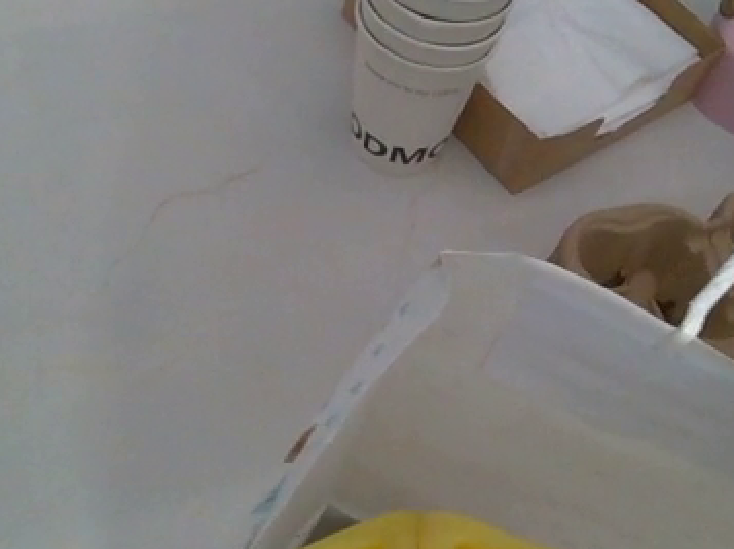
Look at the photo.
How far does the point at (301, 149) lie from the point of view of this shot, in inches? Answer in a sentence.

The range from the camera to the point at (301, 149) is 21.4 inches.

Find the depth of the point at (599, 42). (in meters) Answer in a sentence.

Seen from the camera, the point at (599, 42) lies at a depth of 0.592 meters.

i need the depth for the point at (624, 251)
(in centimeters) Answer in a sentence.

Seen from the camera, the point at (624, 251) lies at a depth of 46.2 centimeters.

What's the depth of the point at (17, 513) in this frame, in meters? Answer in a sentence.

The estimated depth of the point at (17, 513) from the camera is 0.395 meters.

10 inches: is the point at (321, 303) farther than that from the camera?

Yes.

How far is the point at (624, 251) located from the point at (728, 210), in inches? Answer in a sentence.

The vector from the point at (624, 251) to the point at (728, 210) has a length of 2.9 inches.

